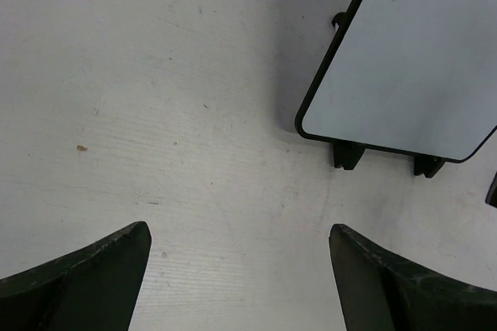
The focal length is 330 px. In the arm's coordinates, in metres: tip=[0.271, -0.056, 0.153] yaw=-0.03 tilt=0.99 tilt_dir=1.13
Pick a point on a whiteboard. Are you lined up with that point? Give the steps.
Whiteboard: pixel (425, 72)
Where the gripper would land if lowered vertically: (156, 211)
Offset right in the image ≈ 0.229 m
Offset up in the image ≈ 0.130 m
Image right, in the arm's axes = (cos(yaw), sin(yaw)) = (cos(-0.03), sin(-0.03)) = (1.000, -0.030)
Image up, in the arm's axes = (-sin(yaw), cos(yaw)) = (0.030, 1.000)
Move = offset right × image right + offset up × image up = 0.229 × (1.000, -0.030) + 0.130 × (0.030, 1.000) = (0.233, 0.123) m
New position = tip + move = (0.271, -0.056) + (0.233, 0.123) = (0.504, 0.067) m
Length of the move = √(0.233² + 0.123²) = 0.263 m
Lined up (within 0.02 m)? 0.263 ≥ 0.02, so no
